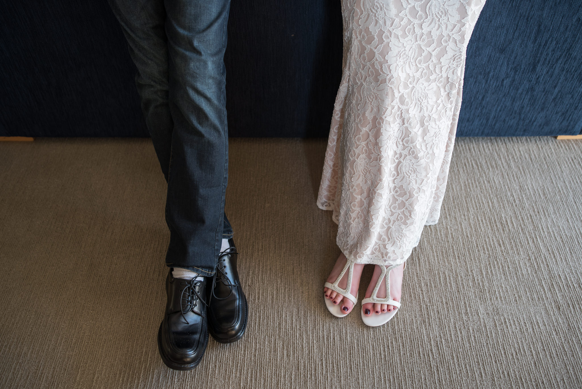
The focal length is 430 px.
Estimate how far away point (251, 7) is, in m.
1.146
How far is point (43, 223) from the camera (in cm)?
126.1
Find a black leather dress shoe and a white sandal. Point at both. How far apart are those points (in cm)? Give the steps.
Black leather dress shoe: at (227, 300), depth ≈ 102.2 cm
White sandal: at (378, 300), depth ≈ 105.0 cm
Gap across the image ≈ 36.4 cm
Depth gap = 105.0 − 102.2 = 2.8 cm
Straight-line distance = √(gap across the image² + depth gap²) = √(36.4² + 2.8²) = 36.5 cm
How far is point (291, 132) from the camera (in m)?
1.424
